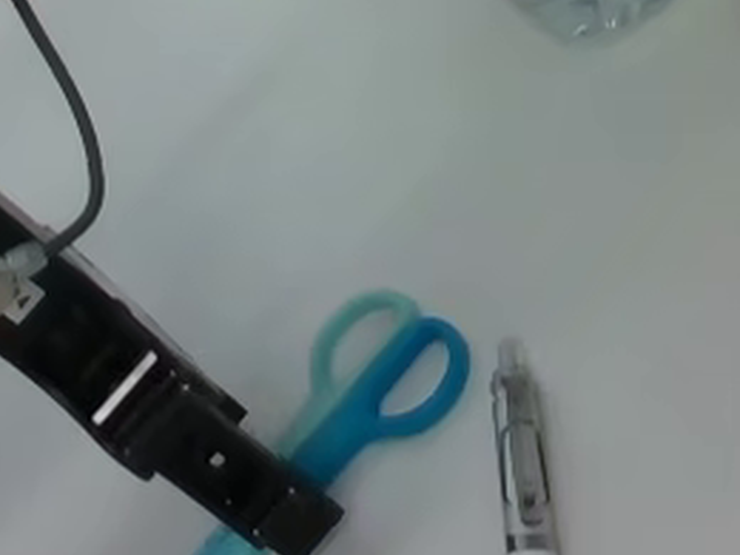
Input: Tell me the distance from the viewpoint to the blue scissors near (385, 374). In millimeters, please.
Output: Looks like 455 millimeters.
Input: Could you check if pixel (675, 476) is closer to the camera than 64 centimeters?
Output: Yes
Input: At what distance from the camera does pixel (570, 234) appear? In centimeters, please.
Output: About 45.5 centimeters from the camera.
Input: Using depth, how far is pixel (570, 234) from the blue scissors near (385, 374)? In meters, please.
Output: 0.061 meters
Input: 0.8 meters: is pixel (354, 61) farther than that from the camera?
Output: No
